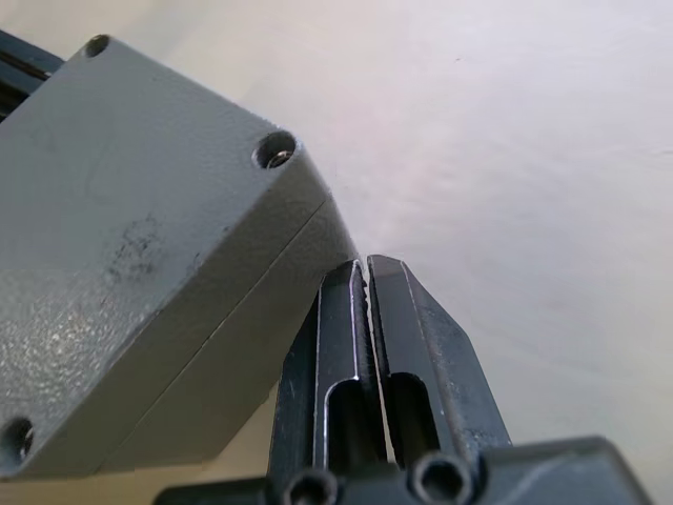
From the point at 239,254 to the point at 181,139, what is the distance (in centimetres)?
2.7

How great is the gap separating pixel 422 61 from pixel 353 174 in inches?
2.24

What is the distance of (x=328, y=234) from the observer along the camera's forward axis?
0.089 meters

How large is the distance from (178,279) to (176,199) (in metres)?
0.016

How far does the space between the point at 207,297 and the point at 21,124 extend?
0.220ft

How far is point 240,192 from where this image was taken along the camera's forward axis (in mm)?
71

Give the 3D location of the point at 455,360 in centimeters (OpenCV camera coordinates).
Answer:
(1.9, 1.7, 6.5)

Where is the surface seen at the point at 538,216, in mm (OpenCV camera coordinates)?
(63, -11, 127)

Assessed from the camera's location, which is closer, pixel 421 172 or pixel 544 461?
pixel 544 461

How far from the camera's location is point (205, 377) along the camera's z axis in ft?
0.281

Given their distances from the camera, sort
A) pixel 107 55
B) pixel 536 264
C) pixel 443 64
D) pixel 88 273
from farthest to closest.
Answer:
pixel 443 64
pixel 536 264
pixel 107 55
pixel 88 273

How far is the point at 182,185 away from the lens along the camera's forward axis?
0.246ft

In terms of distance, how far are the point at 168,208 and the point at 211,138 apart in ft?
0.053

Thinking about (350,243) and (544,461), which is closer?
(544,461)

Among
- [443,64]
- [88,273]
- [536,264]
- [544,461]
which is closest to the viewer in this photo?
[544,461]

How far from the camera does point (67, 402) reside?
64 millimetres

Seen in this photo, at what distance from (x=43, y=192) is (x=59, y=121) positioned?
0.018m

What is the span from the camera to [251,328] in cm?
8.8

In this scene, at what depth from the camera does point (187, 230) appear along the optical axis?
0.231 feet

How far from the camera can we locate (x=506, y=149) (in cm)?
13.8

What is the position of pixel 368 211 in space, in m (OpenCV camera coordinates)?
(0.011, -0.013, 0.140)

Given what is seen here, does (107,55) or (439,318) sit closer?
(439,318)

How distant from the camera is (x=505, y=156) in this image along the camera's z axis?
137mm
